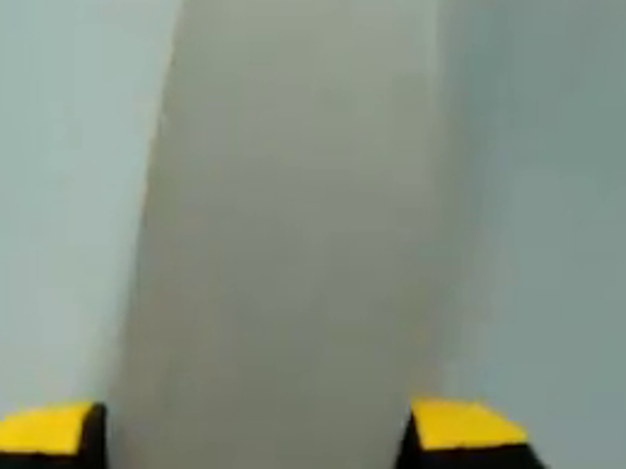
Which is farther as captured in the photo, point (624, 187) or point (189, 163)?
point (624, 187)

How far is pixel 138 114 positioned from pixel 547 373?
0.450ft

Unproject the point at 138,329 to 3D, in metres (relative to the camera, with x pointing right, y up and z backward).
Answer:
(-0.032, -0.018, -0.089)

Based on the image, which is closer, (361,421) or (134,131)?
(361,421)

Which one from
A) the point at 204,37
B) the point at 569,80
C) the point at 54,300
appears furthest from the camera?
the point at 569,80

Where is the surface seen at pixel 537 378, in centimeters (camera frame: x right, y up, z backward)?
(6.7, -4.3, -13.5)

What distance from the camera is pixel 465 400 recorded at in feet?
0.434

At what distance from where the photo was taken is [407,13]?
0.090 meters

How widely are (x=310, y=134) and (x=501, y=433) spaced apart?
68 mm

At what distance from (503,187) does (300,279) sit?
75 millimetres

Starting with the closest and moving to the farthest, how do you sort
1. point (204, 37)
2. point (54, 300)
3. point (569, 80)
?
point (204, 37) → point (54, 300) → point (569, 80)

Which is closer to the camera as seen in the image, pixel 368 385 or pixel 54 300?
pixel 368 385

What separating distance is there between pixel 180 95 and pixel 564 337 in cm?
12.5

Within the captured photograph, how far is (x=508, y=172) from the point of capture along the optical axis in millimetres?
136

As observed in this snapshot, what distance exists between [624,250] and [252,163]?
0.125 metres

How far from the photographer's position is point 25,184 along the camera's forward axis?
0.119 metres

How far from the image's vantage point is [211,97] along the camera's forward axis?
0.285ft

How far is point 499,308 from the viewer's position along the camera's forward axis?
13.4 centimetres

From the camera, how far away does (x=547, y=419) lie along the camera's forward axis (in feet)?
0.446

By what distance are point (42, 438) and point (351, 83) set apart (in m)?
0.090

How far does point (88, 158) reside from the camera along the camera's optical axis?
0.399 feet

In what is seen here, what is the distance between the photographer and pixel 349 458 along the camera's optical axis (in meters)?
0.092

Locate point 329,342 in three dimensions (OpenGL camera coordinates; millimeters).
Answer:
(3, -20, -91)
